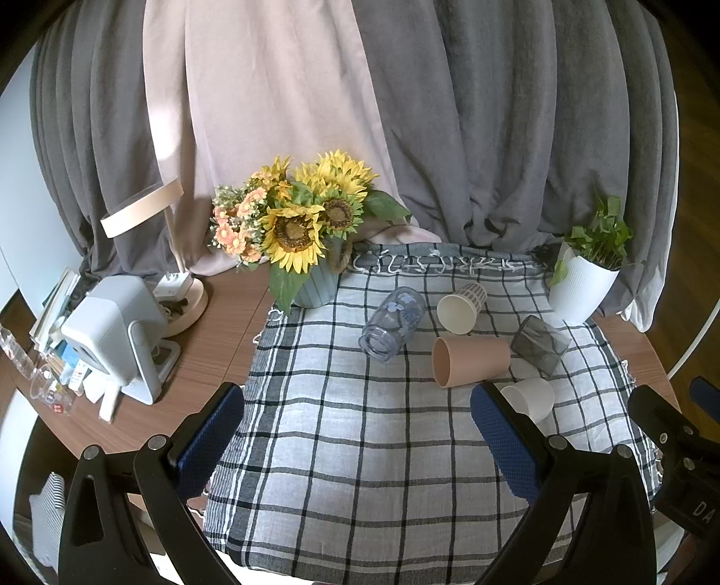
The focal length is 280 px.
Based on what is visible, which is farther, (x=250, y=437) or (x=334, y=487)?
(x=250, y=437)

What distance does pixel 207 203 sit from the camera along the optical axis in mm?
588

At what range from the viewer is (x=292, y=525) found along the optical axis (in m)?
0.245

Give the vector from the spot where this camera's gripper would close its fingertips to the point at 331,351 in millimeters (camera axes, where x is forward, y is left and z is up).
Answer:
(319, 41, -41)

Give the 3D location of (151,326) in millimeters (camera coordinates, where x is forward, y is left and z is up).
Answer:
(366, 340, -34)

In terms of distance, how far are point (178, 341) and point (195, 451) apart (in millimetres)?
523

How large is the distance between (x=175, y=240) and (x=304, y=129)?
400 millimetres

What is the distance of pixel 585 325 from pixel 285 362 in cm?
61.1

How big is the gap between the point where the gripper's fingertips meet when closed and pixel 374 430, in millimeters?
252

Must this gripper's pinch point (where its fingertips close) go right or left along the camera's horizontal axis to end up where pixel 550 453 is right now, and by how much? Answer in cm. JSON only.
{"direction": "right", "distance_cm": 5.7}

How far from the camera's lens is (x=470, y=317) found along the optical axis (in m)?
0.429

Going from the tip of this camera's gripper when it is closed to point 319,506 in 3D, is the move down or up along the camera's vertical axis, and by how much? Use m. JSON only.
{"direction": "down", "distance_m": 0.206}

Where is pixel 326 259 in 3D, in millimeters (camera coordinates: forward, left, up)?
(453, 51, 76)

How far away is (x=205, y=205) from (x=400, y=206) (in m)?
0.477

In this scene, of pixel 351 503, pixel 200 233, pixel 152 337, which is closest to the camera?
pixel 351 503

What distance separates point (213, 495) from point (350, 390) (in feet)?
0.838

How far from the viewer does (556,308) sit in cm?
47.7

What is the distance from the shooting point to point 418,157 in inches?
18.80

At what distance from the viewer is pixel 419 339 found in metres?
0.460

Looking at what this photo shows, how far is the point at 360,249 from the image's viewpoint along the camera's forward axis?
608 mm

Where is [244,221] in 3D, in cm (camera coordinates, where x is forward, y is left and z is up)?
(33.5, 15.0, 11.2)

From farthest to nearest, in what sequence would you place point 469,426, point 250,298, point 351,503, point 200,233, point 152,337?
point 200,233 > point 250,298 > point 152,337 > point 469,426 > point 351,503

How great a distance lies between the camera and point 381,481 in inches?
11.37

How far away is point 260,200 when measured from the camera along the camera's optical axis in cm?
32.4

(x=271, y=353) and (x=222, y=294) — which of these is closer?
(x=271, y=353)

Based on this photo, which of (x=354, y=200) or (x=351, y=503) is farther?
(x=354, y=200)

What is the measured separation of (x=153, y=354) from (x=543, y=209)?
92.4 cm
